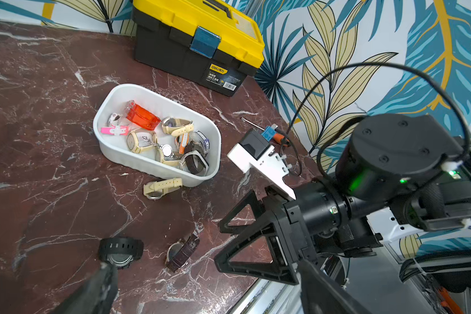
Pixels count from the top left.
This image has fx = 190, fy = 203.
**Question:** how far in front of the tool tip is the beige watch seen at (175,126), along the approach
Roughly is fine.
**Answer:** 389 millimeters

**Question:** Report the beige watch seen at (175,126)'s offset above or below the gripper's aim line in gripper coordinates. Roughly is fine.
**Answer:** 44 millimeters down

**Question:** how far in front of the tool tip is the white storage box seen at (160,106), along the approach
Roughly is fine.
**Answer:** 383 millimeters

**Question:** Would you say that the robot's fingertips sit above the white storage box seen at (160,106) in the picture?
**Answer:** No

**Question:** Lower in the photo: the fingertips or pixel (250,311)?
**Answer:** Pixel (250,311)

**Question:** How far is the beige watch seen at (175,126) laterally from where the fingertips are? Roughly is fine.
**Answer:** 79 millimeters to the left

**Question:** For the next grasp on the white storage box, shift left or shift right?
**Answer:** Left

